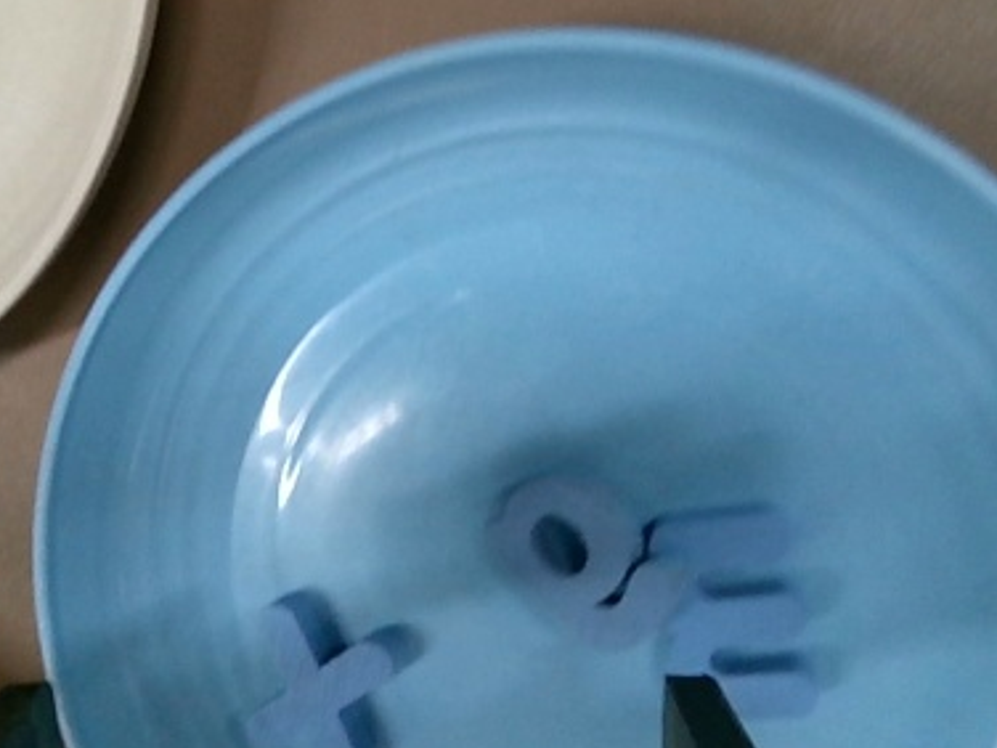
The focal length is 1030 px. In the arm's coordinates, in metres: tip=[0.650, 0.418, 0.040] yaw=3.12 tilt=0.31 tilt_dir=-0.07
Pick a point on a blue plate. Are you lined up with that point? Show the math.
Blue plate: pixel (669, 269)
Where the gripper would land: (440, 595)
Gap right in the picture ≈ 0.044 m
Gap up in the picture ≈ 0.065 m
Picture right, in the arm's axes = (cos(yaw), sin(yaw)) = (cos(3.12), sin(3.12)) = (-1.000, 0.022)
Picture up, in the arm's axes = (-sin(yaw), cos(yaw)) = (-0.022, -1.000)
Move = gap right × picture right + gap up × picture up = 0.044 × (-1.000, 0.022) + 0.065 × (-0.022, -1.000) = (-0.045, -0.064) m
Target = tip + move = (0.650, 0.418) + (-0.045, -0.064) = (0.605, 0.354) m
Length of the move = √((-0.045)² + (-0.064)²) = 0.078 m
Lined up (within 0.02 m)? 0.078 ≥ 0.02, so no
